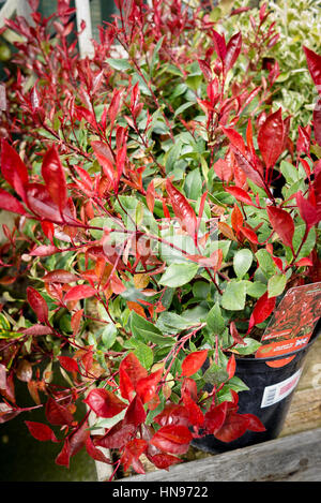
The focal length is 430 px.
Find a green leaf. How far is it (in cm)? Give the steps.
Pixel: (148, 331)
Edge pixels: (131, 320), (171, 344)
Apparent span = sqrt((171 - 131)**2 + (344 - 320)**2) = 47 px
Actual span ~ 4.7 cm
Depth = focal length * actual span / apparent span = 430 * 4.7 / 47 = 43.0 cm
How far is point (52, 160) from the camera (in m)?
0.300
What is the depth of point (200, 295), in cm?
47.4
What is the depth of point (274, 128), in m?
0.352
